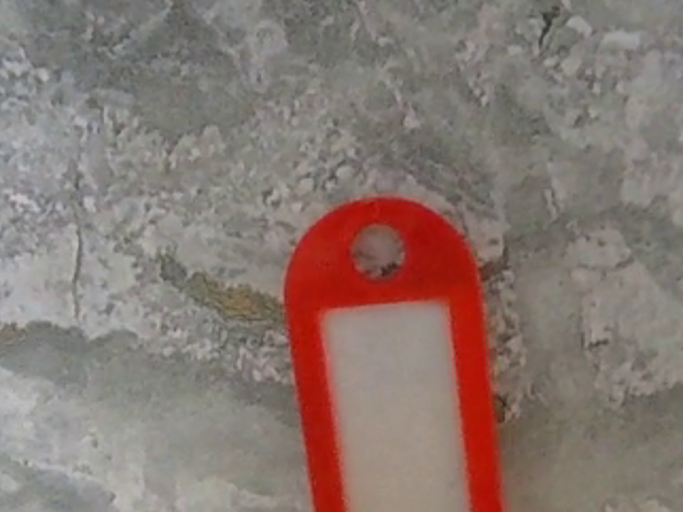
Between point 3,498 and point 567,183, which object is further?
point 3,498

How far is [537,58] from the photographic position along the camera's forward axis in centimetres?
8.7

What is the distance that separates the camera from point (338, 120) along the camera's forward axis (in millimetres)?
93

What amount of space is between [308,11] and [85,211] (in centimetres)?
3.5

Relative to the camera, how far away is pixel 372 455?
0.093 m

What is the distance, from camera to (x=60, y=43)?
10.0 cm

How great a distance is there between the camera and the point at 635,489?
0.090 meters

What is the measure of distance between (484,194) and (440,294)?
0.039ft

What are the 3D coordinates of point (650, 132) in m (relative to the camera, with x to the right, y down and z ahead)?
(0.033, -0.013, 0.085)

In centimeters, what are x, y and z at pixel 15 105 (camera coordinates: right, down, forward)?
(-3.7, -1.7, 10.2)

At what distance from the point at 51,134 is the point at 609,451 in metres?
0.074

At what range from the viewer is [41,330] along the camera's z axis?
0.105 m

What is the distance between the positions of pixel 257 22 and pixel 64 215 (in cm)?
3.2

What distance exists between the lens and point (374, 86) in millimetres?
92

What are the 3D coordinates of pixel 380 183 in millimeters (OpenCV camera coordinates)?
(5, -8, 93)

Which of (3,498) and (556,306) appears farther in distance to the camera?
(3,498)

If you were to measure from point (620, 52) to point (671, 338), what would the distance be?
31 mm

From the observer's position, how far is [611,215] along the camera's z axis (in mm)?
87

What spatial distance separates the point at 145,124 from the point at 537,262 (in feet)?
0.154

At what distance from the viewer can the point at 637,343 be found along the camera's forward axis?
0.289 ft
